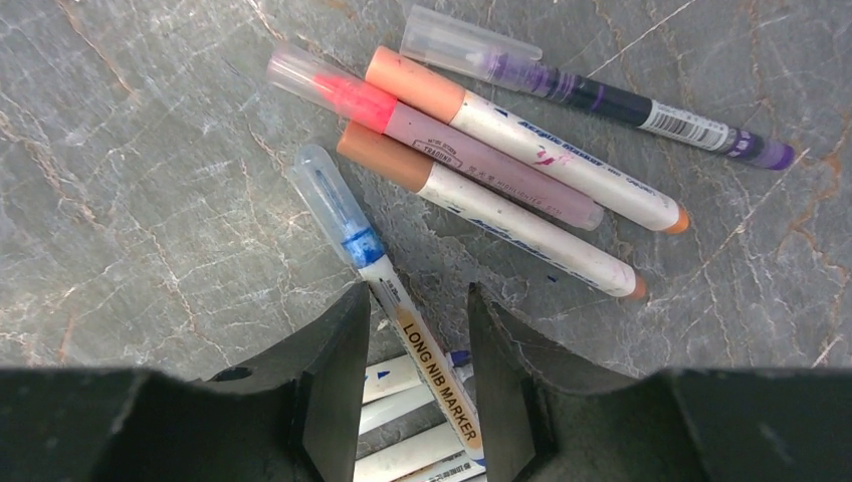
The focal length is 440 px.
camera to the orange-capped pen distance pls
A. 28.1 cm B. 6.3 cm C. 13.3 cm
C.
Estimate the real-world distance between the blue pen @ (364, 251) and the orange-capped pen @ (416, 88).
A. 20.1 cm B. 10.4 cm C. 5.4 cm D. 38.7 cm
C.
how long is the thing, the orange-capped pen
A. 2.8 cm B. 1.3 cm C. 12.1 cm D. 5.8 cm
C.
Could you tell me the width of the orange-capped pen? (Unit: cm)
1.2 cm.
